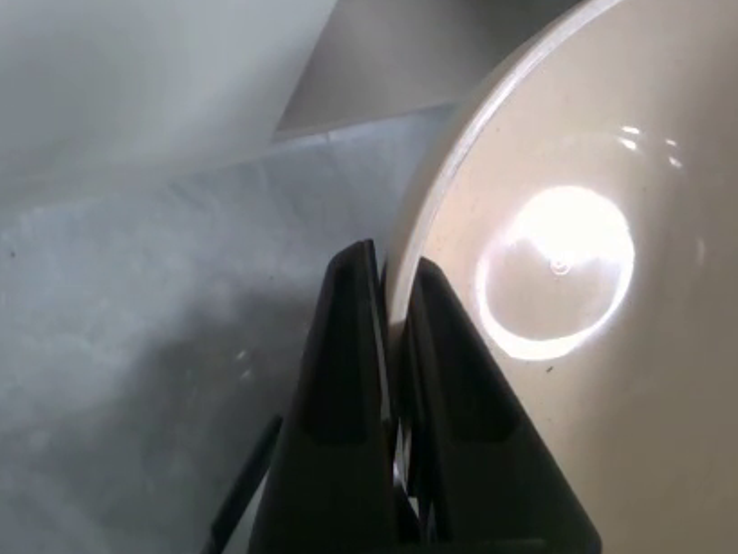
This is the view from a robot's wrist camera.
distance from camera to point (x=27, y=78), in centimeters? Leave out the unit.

37.0

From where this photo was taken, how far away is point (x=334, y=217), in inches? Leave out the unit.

30.4

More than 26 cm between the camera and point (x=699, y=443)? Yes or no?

no

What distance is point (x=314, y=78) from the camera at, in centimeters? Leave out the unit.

68.4

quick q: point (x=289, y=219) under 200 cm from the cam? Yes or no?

yes

